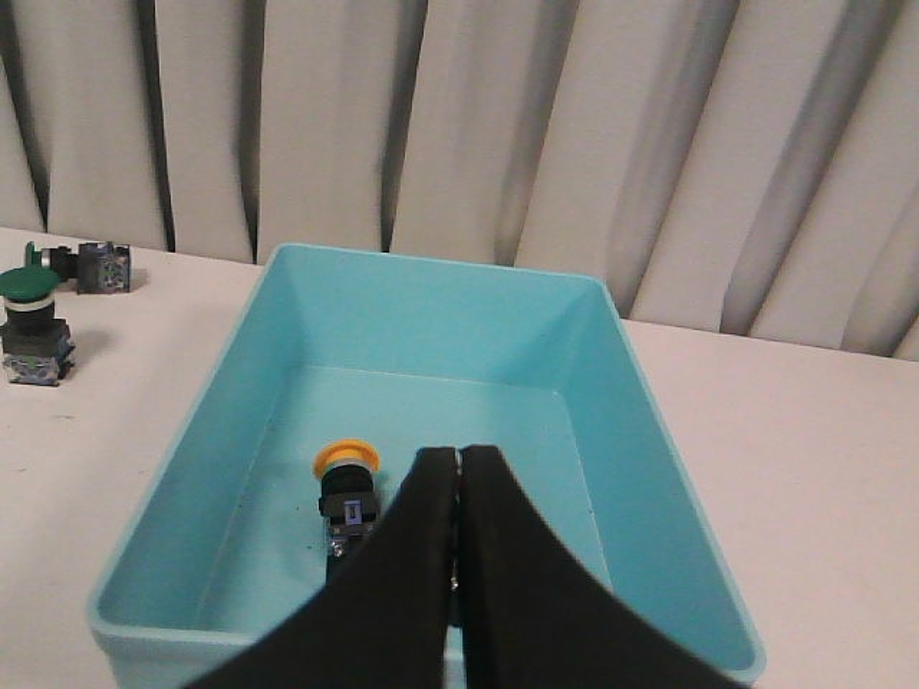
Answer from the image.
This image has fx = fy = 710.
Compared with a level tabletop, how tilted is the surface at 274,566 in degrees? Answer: About 3°.
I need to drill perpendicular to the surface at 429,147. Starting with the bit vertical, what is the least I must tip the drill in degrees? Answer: About 82°.
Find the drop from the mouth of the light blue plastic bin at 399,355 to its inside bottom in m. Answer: About 0.099 m.
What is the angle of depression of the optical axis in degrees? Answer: About 32°.
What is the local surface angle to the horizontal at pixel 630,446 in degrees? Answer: About 87°.
